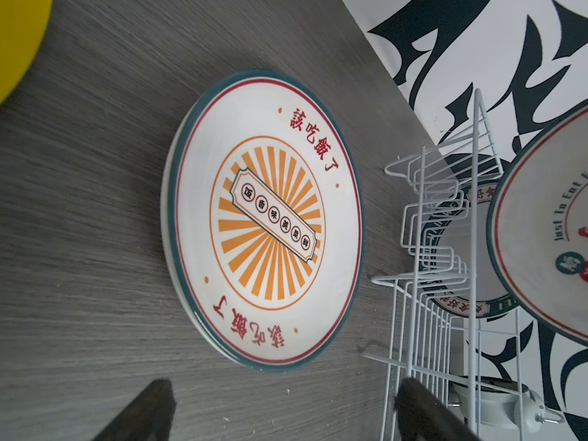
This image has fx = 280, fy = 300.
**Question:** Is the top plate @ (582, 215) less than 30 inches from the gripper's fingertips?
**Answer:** Yes

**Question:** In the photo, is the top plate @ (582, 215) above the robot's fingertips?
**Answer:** Yes

